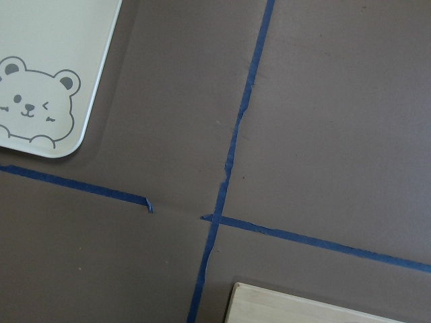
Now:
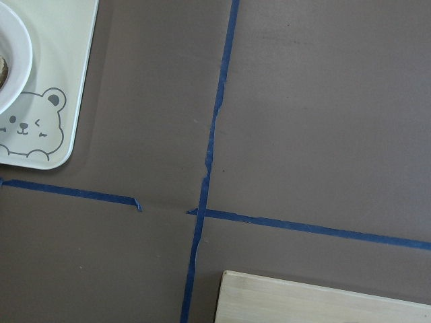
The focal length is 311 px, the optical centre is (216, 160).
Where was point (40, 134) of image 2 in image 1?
[48, 119]
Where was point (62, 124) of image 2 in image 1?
[74, 110]
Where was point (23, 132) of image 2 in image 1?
[28, 114]
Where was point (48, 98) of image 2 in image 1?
[61, 80]
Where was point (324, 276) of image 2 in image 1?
[336, 295]
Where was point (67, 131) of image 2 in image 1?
[78, 118]
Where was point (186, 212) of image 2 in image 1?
[201, 217]
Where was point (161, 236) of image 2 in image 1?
[171, 241]
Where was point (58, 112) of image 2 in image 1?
[71, 96]
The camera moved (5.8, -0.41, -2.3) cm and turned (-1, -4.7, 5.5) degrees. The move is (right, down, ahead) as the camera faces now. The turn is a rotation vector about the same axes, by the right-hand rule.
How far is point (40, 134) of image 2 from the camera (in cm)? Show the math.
Same point in image 1: (48, 119)
Lens distortion: small
With the camera's turn undone = (48, 119) rotated by (1, 4.7, -5.5) degrees = (76, 130)
Shift in x = 76 - 40 = 36 px
Pixels from centre = 76 - 216 = -140 px
Depth = (focal length · move right - pixels from centre · move ahead) / shift = (311 · 5.8 - (-140) · (-2.3)) / 36 = (1803.8 - 322) / 36 = 1481.8 / 36 = 41.2 cm
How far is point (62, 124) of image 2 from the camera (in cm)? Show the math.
Same point in image 1: (74, 110)
Lens distortion: small
With the camera's turn undone = (74, 110) rotated by (1, 4.7, -5.5) degrees = (99, 118)
Shift in x = 99 - 62 = 37 px
Pixels from centre = 99 - 216 = -117 px
Depth = (focal length · move right - pixels from centre · move ahead) / shift = (311 · 5.8 - (-117) · (-2.3)) / 37 = (1803.8 - 269.1) / 37 = 1534.7 / 37 = 41.5 cm
